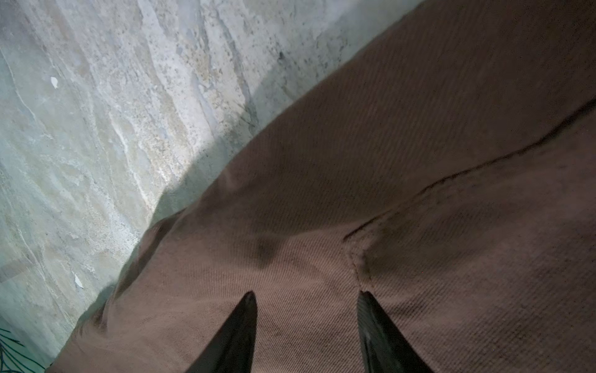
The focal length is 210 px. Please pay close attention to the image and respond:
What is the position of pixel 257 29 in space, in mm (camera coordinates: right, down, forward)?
(-23, -67, 97)

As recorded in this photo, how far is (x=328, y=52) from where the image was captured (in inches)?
3.57

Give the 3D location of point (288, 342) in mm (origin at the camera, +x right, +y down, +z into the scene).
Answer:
(-12, 106, 149)

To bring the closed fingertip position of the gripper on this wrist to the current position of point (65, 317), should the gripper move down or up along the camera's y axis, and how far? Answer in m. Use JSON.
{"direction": "down", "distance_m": 0.151}

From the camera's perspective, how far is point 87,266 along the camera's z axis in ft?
0.81

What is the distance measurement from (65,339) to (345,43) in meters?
0.62

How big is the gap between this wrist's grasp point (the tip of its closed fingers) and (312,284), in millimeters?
27

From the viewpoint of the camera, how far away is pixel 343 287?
0.11m

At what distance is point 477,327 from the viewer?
0.301 ft

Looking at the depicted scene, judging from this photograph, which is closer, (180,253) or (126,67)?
(180,253)

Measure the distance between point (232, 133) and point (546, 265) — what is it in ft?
0.49

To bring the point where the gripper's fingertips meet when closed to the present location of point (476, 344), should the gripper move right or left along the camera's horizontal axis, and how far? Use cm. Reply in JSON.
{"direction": "right", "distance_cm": 7.6}

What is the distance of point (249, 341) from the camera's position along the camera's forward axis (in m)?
0.08

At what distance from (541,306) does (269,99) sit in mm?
140

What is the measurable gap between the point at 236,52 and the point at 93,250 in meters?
0.27

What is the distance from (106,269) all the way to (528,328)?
347mm

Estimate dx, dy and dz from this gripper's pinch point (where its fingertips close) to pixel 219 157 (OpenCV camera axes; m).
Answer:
(-0.052, -0.066, 0.035)

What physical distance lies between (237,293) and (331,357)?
0.07 metres

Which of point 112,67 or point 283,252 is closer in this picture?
point 283,252

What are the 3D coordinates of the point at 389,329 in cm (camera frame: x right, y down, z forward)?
(2.8, 4.6, 7.1)

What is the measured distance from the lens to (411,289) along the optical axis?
0.321ft

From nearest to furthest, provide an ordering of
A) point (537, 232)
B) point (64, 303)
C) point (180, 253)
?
point (537, 232), point (180, 253), point (64, 303)

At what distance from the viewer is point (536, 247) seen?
7.8 centimetres

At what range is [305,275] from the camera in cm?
11.6

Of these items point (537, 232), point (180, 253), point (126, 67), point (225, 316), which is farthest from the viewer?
point (225, 316)

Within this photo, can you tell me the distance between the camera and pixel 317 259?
109 mm
